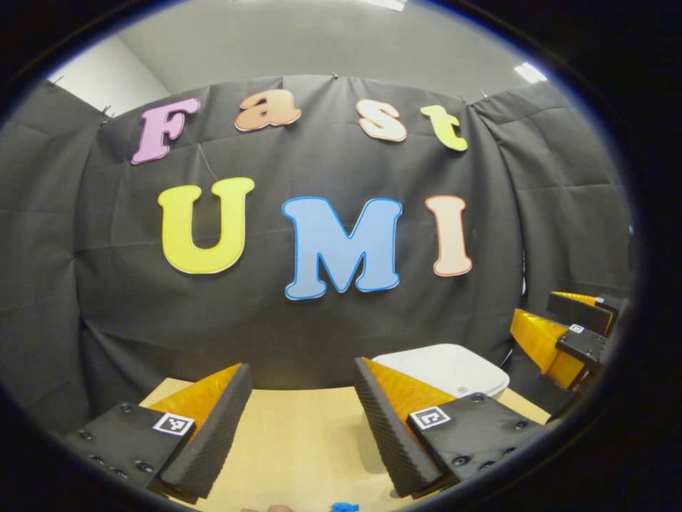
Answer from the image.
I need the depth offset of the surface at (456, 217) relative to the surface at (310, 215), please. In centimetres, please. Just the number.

13.8

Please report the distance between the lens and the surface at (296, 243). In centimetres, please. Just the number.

69.7

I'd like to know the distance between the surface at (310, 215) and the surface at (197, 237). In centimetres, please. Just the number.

38.2

